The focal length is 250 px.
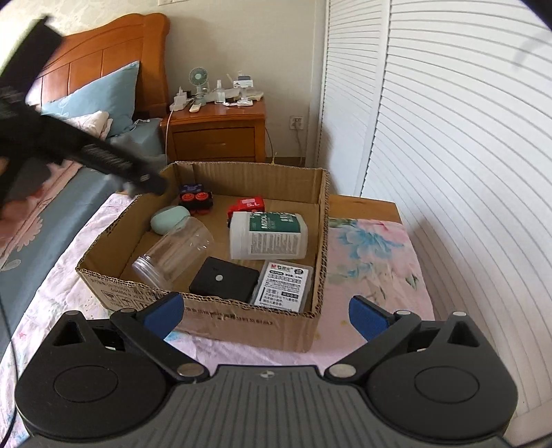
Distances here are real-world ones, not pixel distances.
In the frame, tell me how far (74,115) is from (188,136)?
0.62m

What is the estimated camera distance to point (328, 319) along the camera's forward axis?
10.45 inches

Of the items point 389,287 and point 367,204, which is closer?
point 389,287

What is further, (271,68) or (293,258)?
(271,68)

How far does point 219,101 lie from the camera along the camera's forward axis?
1.15 m

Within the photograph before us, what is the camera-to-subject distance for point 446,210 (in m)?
0.38

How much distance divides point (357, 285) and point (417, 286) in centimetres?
8.4

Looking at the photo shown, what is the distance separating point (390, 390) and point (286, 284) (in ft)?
0.72

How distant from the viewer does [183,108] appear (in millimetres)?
1106

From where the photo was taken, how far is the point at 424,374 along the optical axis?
0.05 m

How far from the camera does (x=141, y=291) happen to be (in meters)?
0.21

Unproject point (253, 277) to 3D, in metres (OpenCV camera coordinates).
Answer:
(-0.015, 0.044, 0.277)

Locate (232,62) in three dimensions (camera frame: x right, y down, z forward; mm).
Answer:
(-190, -934, 1141)

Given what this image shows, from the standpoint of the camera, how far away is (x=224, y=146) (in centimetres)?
110.0

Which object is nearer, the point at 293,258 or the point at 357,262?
the point at 293,258

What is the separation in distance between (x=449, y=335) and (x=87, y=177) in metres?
0.95

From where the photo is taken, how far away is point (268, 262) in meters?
0.28

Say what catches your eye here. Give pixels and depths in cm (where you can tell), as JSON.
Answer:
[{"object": "dark wheeled toy", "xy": [195, 197], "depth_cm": 36.3}, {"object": "mint pebble-shaped case", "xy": [169, 218], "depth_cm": 33.7}, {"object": "pink floral cloth", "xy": [373, 255], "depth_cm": 32.8}, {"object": "black case", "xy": [224, 279], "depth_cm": 27.5}, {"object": "clear jar", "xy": [176, 255]}, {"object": "box", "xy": [242, 321], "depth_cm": 20.3}]
